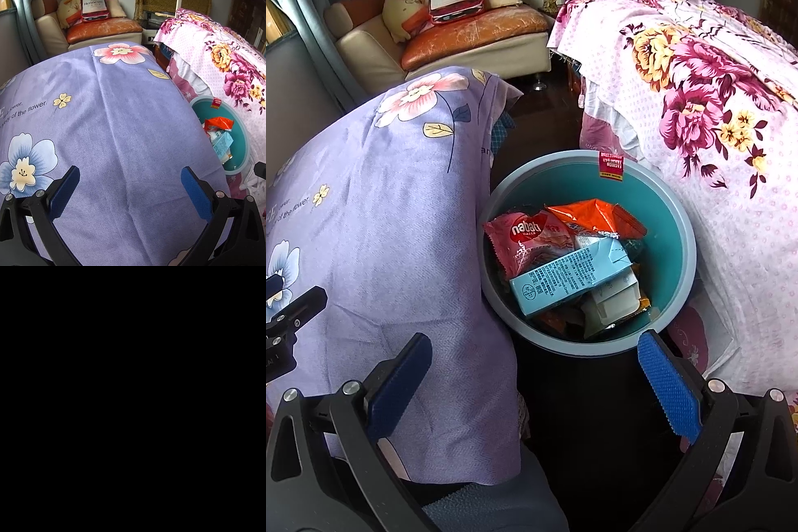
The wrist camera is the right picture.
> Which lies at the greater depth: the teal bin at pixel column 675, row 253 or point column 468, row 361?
the teal bin at pixel column 675, row 253
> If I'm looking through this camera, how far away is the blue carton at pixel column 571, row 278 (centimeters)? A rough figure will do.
24 centimeters
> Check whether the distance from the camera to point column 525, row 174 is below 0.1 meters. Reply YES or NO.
NO
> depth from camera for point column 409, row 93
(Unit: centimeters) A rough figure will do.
31 centimeters
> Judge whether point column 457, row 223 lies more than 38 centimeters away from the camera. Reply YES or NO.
NO
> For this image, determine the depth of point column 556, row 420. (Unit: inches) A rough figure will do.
20 inches
